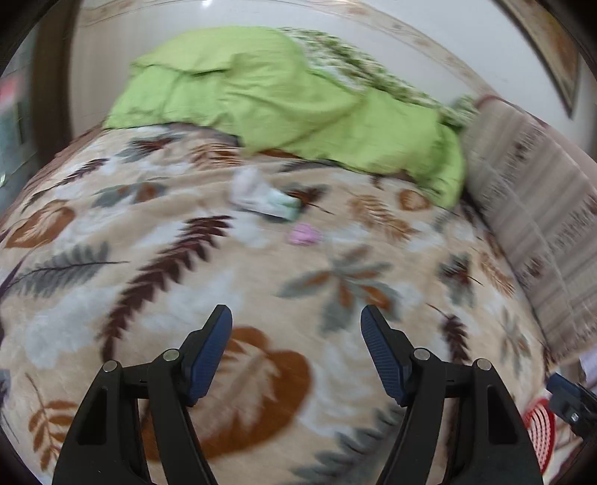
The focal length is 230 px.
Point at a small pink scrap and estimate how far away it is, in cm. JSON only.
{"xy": [306, 234], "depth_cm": 30.2}
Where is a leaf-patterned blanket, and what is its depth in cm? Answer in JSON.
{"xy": [261, 269], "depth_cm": 26.0}
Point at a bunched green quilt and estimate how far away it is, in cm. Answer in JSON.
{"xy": [283, 97], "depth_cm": 42.6}
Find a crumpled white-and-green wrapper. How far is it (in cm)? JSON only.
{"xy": [265, 197], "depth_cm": 30.7}
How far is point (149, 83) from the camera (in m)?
0.387
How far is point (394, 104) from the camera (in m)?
0.551
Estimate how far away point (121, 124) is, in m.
0.414
